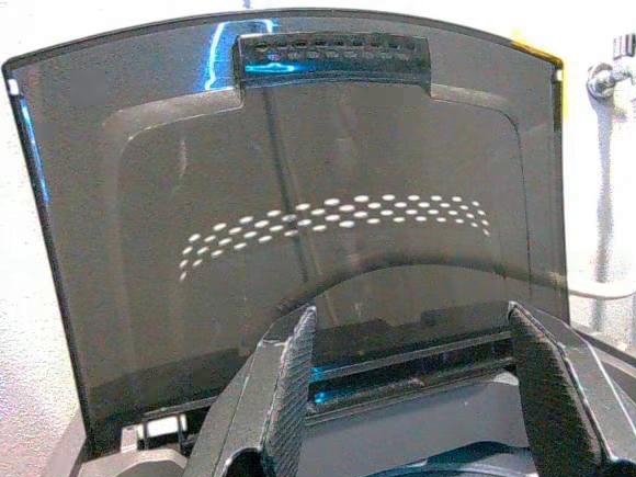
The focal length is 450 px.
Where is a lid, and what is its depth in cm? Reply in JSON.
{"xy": [237, 169], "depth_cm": 33.1}
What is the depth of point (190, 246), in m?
0.330
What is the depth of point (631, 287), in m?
0.507
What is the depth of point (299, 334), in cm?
9.5
